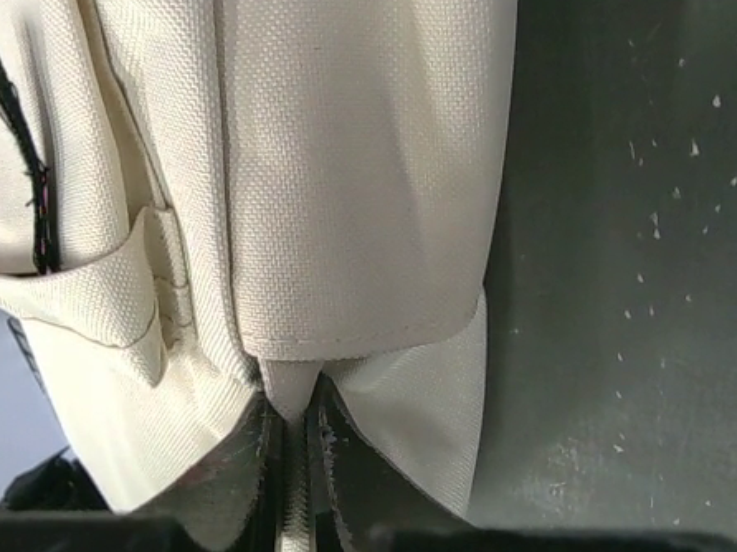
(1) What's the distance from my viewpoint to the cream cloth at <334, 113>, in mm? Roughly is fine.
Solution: 120 mm
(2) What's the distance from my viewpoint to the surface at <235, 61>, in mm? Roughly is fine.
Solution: 113 mm
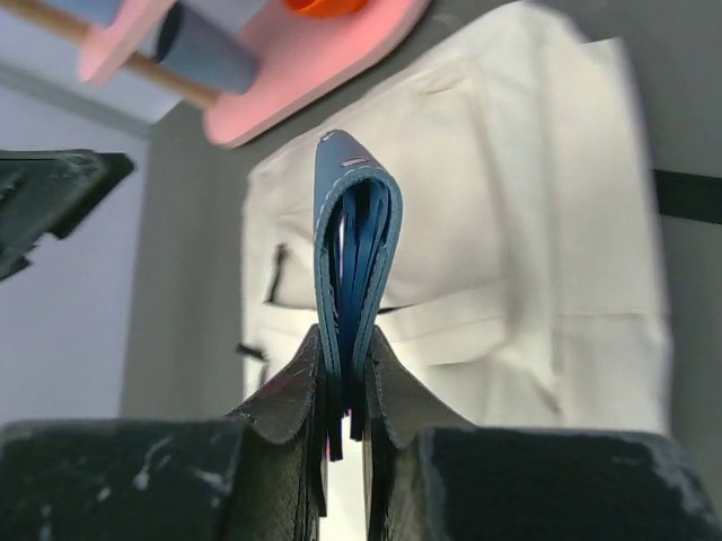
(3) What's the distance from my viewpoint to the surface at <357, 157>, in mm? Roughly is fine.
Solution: 109 mm
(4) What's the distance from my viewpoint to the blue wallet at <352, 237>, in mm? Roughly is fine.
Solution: 110 mm
